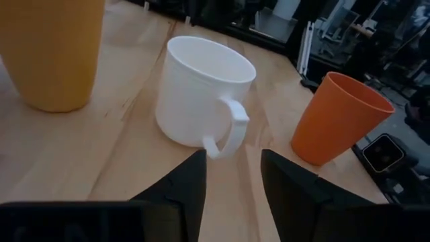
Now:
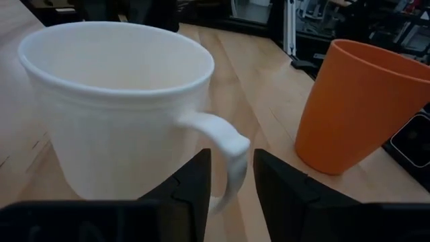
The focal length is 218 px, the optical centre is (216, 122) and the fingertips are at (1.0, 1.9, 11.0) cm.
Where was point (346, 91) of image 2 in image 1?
[329, 109]
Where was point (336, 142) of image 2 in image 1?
[319, 142]
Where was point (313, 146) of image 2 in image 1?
[304, 143]
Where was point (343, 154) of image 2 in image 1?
[323, 150]
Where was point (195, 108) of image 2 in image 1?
[231, 95]
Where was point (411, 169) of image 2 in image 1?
[371, 172]
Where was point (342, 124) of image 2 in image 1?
[325, 131]
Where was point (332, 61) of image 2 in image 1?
[324, 88]
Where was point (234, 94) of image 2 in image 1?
[253, 97]
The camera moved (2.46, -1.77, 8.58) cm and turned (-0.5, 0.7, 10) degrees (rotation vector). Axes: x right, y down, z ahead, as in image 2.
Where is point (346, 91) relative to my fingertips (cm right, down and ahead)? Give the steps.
Same point in image 1: (329, 109)
Lens distortion: small
Corrected for the turn = (329, 109) rotated by (0.5, -0.7, -10) degrees = (322, 88)
Disparity in x = 322 - 346 = -24 px
Pixels from centre = 322 - 216 = 106 px
Depth = (focal length * move right - pixels from centre * move ahead) / disparity = (218 * 2.46 - 106 * 8.58) / (-24) = (536.28 - 909.48) / (-24) = -373.2 / (-24) = 15.5 cm
Right of the camera = (x - centre x) * depth / focal length = (346 - 216) * 15.5 / 218 = 9.2 cm
Down from the camera = (y - centre y) * depth / focal length = (91 - 122) * 15.5 / 218 = -2.2 cm
From the fingertips = (right, down, depth) - fingertips = (9.2, -2.2, 15.5) - (1.0, 1.9, 11.0) = (8.2, -4.1, 4.5) cm
Is that point where the fingertips would close? no
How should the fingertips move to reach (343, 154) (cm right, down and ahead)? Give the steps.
Same point in image 1: (323, 150)
Lens distortion: small
Corrected for the turn = (323, 150) rotated by (0.5, -0.7, -10) degrees = (323, 129)
Disparity in y = 129 - 154 = -25 px
Pixels from centre = 129 - 122 = 7 px
Depth = (focal length * move down - pixels from centre * move ahead) / disparity = (218 * (-1.77) - 7 * 8.58) / (-25) = (-385.86 - 60.06) / (-25) = -445.92 / (-25) = 17.8 cm
Right of the camera = (x - centre x) * depth / focal length = (343 - 216) * 17.8 / 218 = 10.4 cm
Down from the camera = (y - centre y) * depth / focal length = (154 - 122) * 17.8 / 218 = 2.6 cm
From the fingertips = (right, down, depth) - fingertips = (10.4, 2.6, 17.8) - (1.0, 1.9, 11.0) = (9.4, 0.7, 6.8) cm
Is that point where the fingertips would close? no
